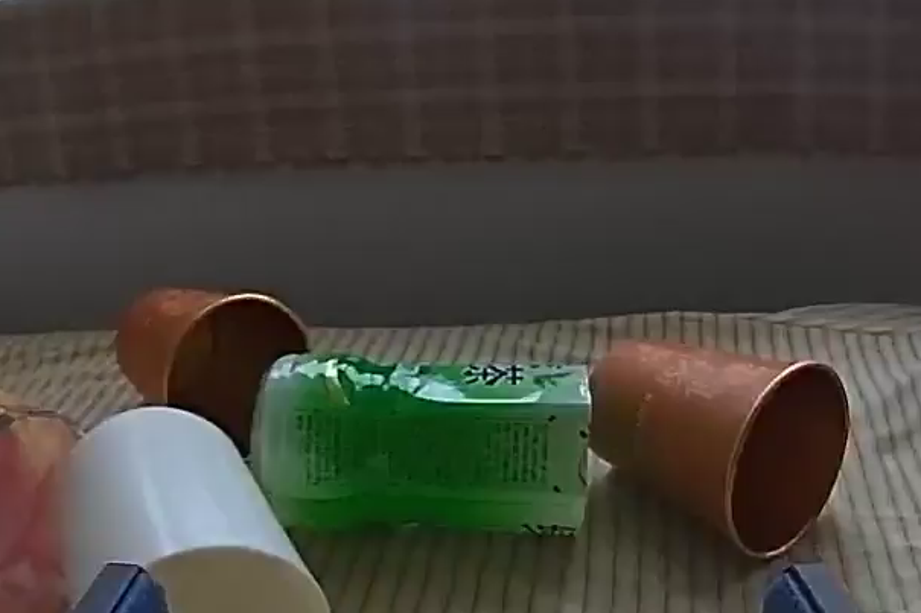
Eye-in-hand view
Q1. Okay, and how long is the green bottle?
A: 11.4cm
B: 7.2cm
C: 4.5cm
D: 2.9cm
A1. A

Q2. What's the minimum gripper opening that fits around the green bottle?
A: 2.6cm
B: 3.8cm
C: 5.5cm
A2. C

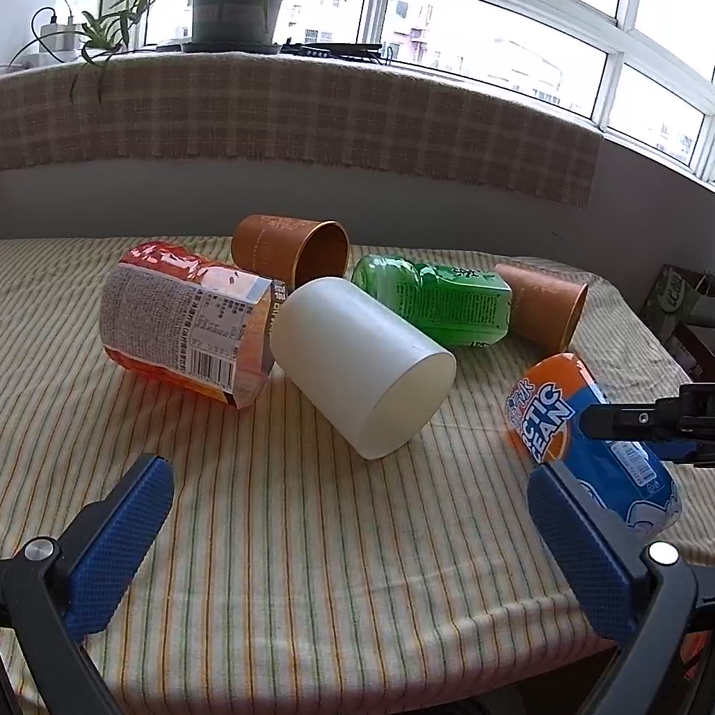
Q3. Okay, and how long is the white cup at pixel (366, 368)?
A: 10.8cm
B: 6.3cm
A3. A

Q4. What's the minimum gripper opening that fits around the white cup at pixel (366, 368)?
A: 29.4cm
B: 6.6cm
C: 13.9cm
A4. B

